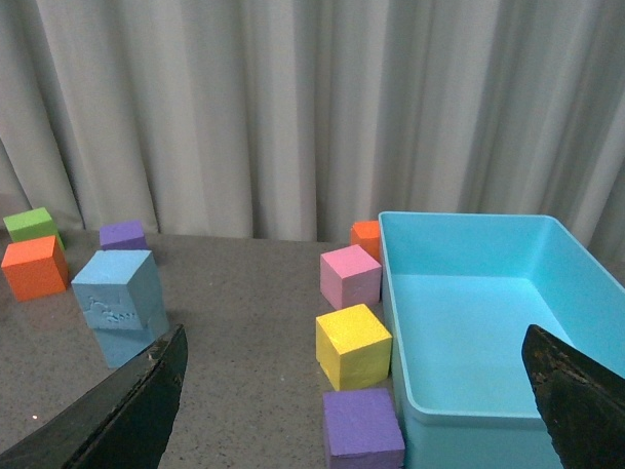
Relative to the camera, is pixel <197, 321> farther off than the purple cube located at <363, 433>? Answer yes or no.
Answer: Yes.
